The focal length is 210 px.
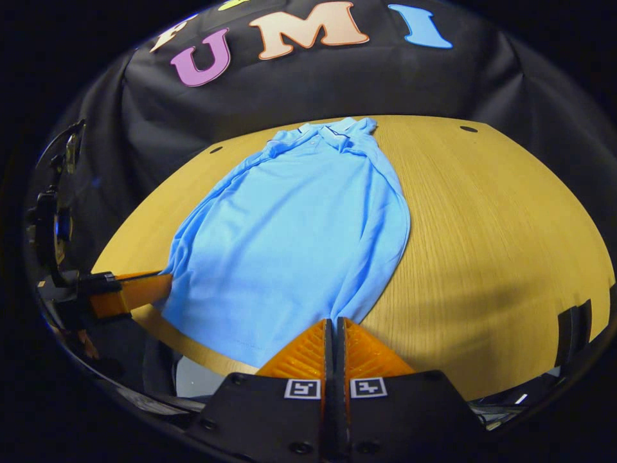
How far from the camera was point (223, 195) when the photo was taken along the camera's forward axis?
0.35 m

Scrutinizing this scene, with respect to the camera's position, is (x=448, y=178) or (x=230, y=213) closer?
(x=448, y=178)

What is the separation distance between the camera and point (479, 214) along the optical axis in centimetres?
18.0

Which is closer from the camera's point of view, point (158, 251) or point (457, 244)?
point (457, 244)

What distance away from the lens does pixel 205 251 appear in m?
0.25

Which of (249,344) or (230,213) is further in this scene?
(230,213)

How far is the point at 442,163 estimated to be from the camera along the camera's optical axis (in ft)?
0.90

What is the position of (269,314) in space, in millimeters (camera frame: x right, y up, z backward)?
(-37, -84, -171)

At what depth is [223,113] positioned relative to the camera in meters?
0.61

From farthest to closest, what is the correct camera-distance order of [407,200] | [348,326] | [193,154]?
1. [193,154]
2. [407,200]
3. [348,326]

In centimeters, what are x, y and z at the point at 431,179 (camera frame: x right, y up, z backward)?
(17.3, 8.6, -24.7)

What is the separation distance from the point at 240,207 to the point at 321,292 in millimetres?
208

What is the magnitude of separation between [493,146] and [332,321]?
534 millimetres

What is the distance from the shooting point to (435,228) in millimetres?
187

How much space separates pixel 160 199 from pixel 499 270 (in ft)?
2.50

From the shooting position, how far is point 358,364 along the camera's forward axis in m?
0.08

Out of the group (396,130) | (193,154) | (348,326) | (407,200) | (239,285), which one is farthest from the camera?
(193,154)

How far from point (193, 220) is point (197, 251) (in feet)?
0.26

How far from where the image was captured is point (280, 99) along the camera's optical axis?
57.4 cm

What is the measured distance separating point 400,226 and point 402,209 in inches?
1.11

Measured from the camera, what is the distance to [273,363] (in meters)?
0.09

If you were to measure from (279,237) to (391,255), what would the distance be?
126mm

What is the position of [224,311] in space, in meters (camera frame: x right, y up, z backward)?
(-0.088, -0.090, -0.182)
